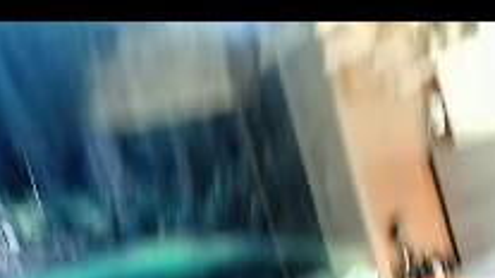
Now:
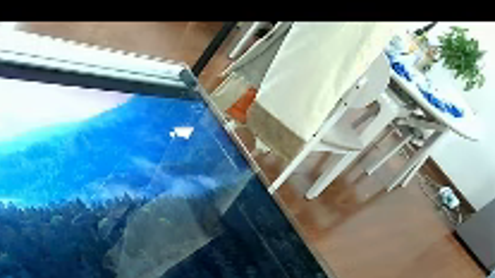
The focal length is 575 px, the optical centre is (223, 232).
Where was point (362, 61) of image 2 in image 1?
out of view
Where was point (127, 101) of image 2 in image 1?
out of view
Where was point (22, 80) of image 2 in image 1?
out of view
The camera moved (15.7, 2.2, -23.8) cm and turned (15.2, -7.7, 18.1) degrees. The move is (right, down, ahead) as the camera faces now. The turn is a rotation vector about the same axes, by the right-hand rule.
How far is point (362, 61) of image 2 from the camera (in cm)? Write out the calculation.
Match in image 1: out of view, so can't triangulate
Depth by eye ~ 112.0 cm
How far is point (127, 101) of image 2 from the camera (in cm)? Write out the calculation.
Match in image 1: out of view, so can't triangulate
Depth by eye ~ 113.2 cm
